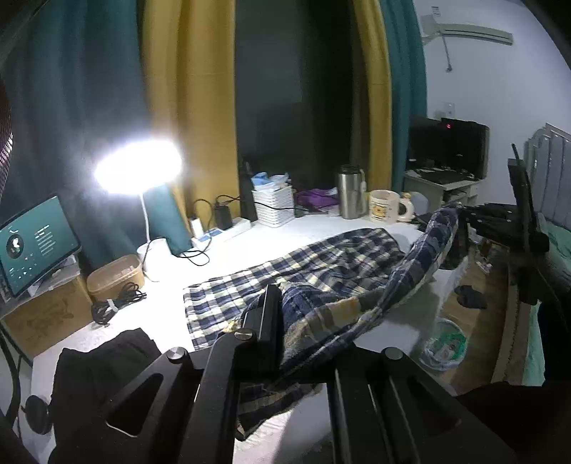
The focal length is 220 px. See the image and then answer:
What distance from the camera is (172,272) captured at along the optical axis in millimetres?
510

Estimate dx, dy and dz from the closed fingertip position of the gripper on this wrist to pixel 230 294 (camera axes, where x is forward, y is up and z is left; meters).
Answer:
(0.287, -0.081, 0.111)

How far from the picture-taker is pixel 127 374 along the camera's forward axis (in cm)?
22.3

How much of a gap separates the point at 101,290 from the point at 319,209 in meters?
0.699

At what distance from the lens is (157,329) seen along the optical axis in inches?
13.34

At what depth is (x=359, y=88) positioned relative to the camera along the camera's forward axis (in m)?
0.789

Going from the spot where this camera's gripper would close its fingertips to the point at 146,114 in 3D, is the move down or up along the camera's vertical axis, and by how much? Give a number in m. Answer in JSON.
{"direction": "up", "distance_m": 0.299}

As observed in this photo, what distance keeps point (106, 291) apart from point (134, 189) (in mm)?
247

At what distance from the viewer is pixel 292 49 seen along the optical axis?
62.9 cm

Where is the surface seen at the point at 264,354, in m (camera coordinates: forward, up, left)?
(0.075, -0.045, 0.008)

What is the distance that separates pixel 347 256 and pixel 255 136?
0.507 metres

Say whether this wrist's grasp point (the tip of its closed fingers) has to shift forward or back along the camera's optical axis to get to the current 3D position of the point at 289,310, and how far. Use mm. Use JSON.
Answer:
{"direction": "back", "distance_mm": 34}

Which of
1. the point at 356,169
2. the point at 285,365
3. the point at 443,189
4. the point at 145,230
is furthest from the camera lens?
the point at 443,189

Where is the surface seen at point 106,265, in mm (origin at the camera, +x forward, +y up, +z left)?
(446, -77, 493)

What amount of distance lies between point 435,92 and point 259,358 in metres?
2.383

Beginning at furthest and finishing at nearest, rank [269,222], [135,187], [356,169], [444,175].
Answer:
[444,175]
[269,222]
[356,169]
[135,187]

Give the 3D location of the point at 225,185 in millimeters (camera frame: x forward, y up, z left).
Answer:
(638, 156, 187)

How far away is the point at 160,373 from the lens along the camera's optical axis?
0.177 ft

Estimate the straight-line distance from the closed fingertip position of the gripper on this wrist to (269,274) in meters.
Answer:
0.341

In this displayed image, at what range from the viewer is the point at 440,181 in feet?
3.596

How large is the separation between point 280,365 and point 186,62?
0.641 metres

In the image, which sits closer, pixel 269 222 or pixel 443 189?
pixel 269 222

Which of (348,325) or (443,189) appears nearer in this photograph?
(348,325)

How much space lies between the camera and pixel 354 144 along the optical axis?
928 millimetres

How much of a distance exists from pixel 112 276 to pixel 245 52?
79.2 cm

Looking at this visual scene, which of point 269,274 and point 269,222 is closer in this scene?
point 269,274

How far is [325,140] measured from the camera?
2.893 feet
